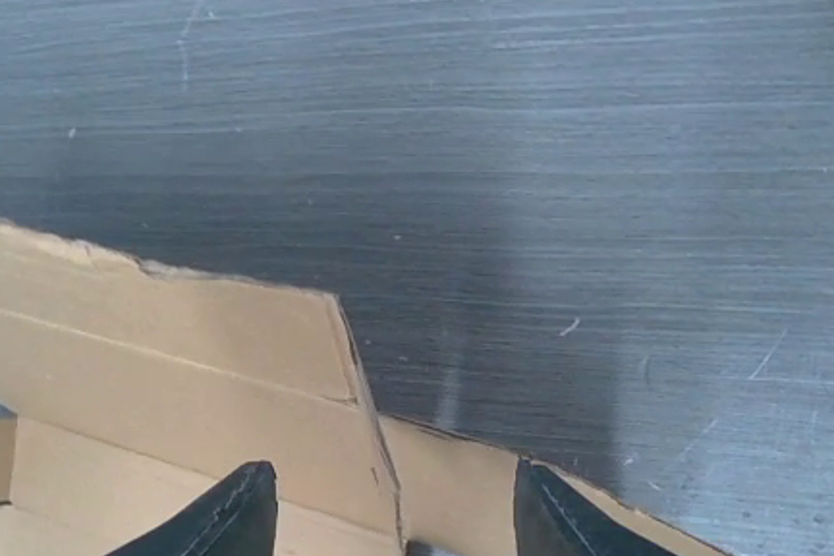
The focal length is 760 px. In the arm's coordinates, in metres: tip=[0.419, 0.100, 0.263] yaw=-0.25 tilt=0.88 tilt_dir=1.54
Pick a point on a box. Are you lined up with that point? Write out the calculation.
Box: at (149, 377)
Where the gripper would land if it went straight down: (524, 405)
Offset right in the picture: about -0.126 m
Offset up in the picture: about 0.017 m
Picture right, in the arm's axes = (cos(yaw), sin(yaw)) = (cos(-0.25), sin(-0.25)) = (0.969, -0.247)
Picture up, in the arm's axes = (-sin(yaw), cos(yaw)) = (0.247, 0.969)
Move = offset right * picture right + offset up * picture up = -0.126 * (0.969, -0.247) + 0.017 * (0.247, 0.969) = (-0.118, 0.048) m
Target = tip + move = (0.419, 0.100) + (-0.118, 0.048) = (0.301, 0.148) m
Distance to move = sqrt((-0.118)^2 + 0.048^2) = 0.127 m
Lined up (within 0.02 m)? 0.127 >= 0.02, so no
